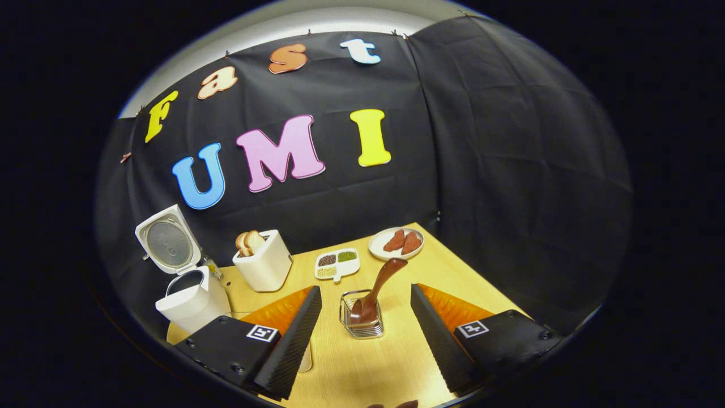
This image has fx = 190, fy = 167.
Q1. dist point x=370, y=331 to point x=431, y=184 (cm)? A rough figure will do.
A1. 81

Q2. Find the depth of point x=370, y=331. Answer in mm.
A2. 280

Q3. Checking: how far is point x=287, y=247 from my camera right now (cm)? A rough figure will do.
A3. 80

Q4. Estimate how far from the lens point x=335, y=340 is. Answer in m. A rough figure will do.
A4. 0.29

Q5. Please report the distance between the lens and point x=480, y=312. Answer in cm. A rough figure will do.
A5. 8

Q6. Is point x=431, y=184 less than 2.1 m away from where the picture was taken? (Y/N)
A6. Y

